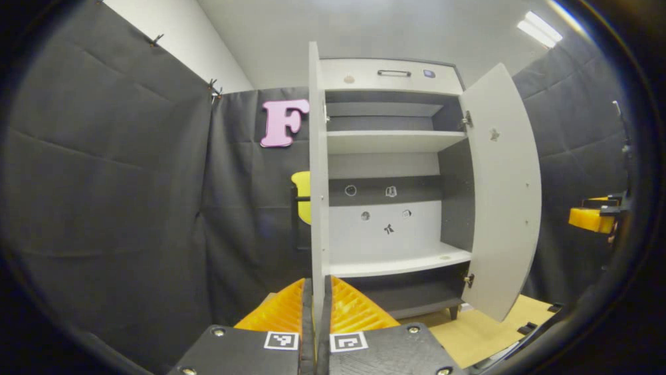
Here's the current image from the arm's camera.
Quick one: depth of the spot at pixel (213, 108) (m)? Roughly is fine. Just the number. 1.04
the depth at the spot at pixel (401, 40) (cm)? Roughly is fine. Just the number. 142
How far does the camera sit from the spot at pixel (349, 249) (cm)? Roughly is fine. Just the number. 81
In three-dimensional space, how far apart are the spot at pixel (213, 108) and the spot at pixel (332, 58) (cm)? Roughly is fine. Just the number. 85
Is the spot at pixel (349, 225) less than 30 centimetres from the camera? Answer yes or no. No.
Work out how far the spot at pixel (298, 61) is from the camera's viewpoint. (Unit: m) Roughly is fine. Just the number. 1.94
